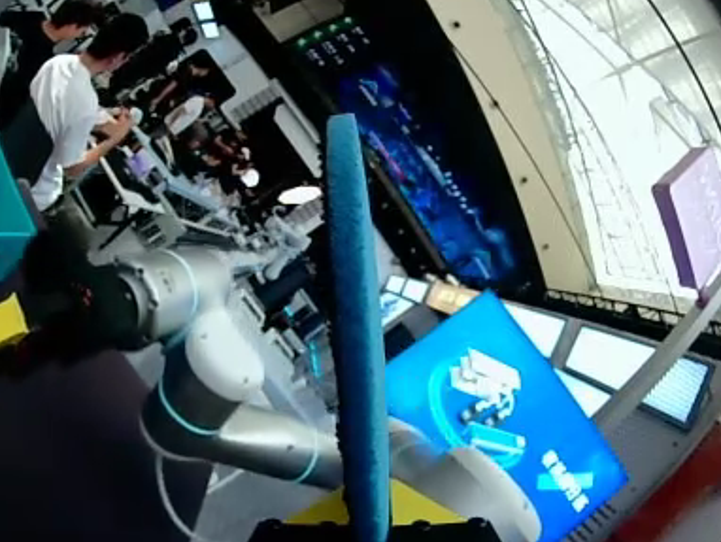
Between the spot at pixel (274, 44) and the insole at (355, 320), the one more in the foreground is the insole at (355, 320).
The estimated distance from the spot at pixel (133, 435) to the insole at (355, 320) is 2.9 feet.
Between the spot at pixel (635, 461) and the spot at pixel (401, 142), the distance is 18.3 feet.
For the spot at pixel (667, 301) versus the spot at pixel (401, 142), the deeper object is the spot at pixel (401, 142).
The spot at pixel (117, 376) and the spot at pixel (667, 301) are 17.6 feet apart.
